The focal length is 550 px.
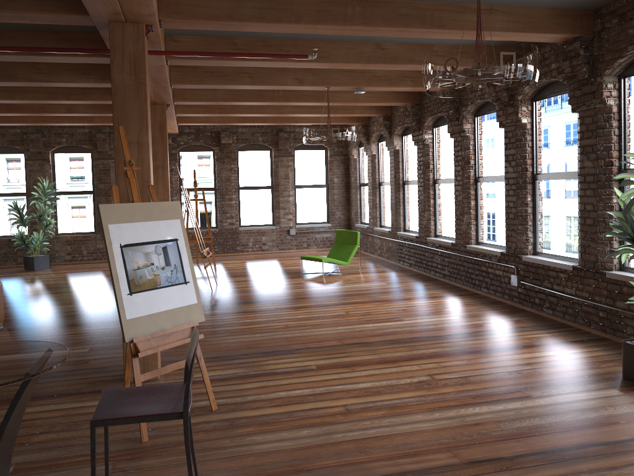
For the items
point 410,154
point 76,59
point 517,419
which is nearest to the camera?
point 517,419

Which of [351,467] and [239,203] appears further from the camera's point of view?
[239,203]

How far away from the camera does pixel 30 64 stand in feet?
23.5

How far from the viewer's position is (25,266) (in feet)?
40.6

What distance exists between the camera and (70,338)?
627 centimetres

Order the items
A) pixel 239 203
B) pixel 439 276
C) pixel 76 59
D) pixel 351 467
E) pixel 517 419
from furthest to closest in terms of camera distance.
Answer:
pixel 239 203
pixel 439 276
pixel 76 59
pixel 517 419
pixel 351 467

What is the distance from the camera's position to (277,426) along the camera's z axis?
3789 millimetres

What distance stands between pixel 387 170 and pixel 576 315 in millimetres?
6669

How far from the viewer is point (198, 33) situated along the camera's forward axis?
6.08 meters

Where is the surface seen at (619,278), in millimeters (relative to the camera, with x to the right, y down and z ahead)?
(3035, 661, 5504)

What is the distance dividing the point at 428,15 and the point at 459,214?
13.6ft

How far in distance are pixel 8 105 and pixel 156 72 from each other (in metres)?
4.77

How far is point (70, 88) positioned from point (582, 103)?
288 inches

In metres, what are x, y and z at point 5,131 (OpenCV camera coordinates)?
(-7.25, -1.88, 12.77)

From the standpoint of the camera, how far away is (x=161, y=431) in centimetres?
377

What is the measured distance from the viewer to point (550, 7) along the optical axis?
5549 millimetres

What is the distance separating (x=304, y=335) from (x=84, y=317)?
3.24 meters

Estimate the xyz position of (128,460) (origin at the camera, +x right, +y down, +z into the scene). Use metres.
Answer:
(-1.16, 1.52, 3.37)

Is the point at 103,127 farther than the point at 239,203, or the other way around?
the point at 239,203

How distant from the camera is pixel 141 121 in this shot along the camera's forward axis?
15.4 feet

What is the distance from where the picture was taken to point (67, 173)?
43.7 ft

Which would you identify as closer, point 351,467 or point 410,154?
point 351,467

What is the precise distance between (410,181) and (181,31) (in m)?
6.19
